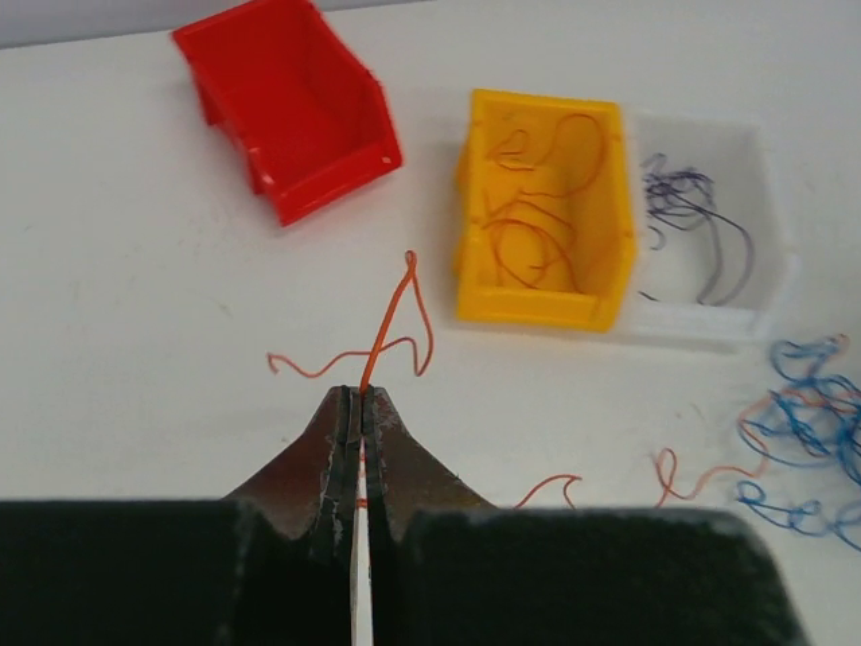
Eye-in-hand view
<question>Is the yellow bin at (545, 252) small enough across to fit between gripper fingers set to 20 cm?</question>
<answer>yep</answer>
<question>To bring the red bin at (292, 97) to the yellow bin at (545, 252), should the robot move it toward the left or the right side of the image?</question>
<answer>right</answer>
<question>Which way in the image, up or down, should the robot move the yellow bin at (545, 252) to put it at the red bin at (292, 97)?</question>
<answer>up</answer>
